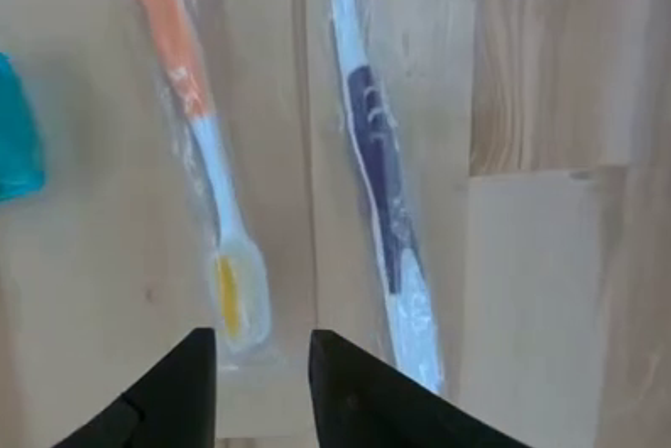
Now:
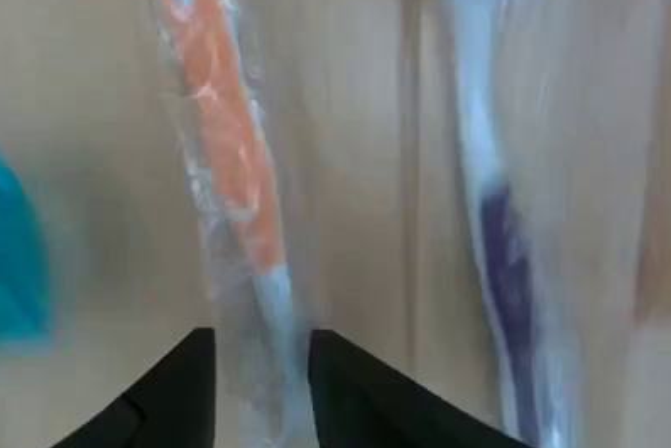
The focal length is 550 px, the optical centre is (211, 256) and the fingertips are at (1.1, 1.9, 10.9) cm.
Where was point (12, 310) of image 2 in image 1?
[21, 172]
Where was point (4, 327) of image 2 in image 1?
[16, 186]
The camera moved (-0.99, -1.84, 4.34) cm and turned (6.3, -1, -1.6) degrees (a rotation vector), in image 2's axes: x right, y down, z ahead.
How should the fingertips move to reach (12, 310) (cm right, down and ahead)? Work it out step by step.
Match in image 1: (21, 172)
Lens distortion: small
Corrected for the turn = (21, 172) rotated by (-6.3, 1, 1.6) degrees = (35, 228)
Disparity in y = 228 - 310 = -82 px
Pixels from centre = 228 - 256 = -28 px
Depth = (focal length * move down - pixels from centre * move ahead) / disparity = (550 * (-1.84) - (-28) * 4.34) / (-82) = (-1012 - (-121.52)) / (-82) = -890.48 / (-82) = 10.9 cm
Right of the camera = (x - centre x) * depth / focal length = (12 - 211) * 10.9 / 550 = -3.9 cm
Down from the camera = (y - centre y) * depth / focal length = (310 - 256) * 10.9 / 550 = 1.1 cm
From the fingertips = (right, down, depth) - fingertips = (-3.9, 1.1, 10.9) - (1.1, 1.9, 10.9) = (-5.0, -0.8, 0.0) cm
Would closing now pinch that exact spot? maybe
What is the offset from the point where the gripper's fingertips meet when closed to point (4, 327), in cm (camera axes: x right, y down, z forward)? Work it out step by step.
Match in image 1: (16, 186)
Lens distortion: small
Corrected for the turn = (16, 186) rotated by (-6.3, 1, 1.6) degrees = (29, 242)
Disparity in y = 242 - 327 = -85 px
Pixels from centre = 242 - 256 = -14 px
Depth = (focal length * move down - pixels from centre * move ahead) / disparity = (550 * (-1.84) - (-14) * 4.34) / (-85) = (-1012 - (-60.76)) / (-85) = -951.24 / (-85) = 11.2 cm
Right of the camera = (x - centre x) * depth / focal length = (4 - 211) * 11.2 / 550 = -4.2 cm
Down from the camera = (y - centre y) * depth / focal length = (327 - 256) * 11.2 / 550 = 1.4 cm
From the fingertips = (right, down, depth) - fingertips = (-4.2, 1.4, 11.2) - (1.1, 1.9, 10.9) = (-5.3, -0.5, 0.3) cm
Would closing now pinch that exact spot? no
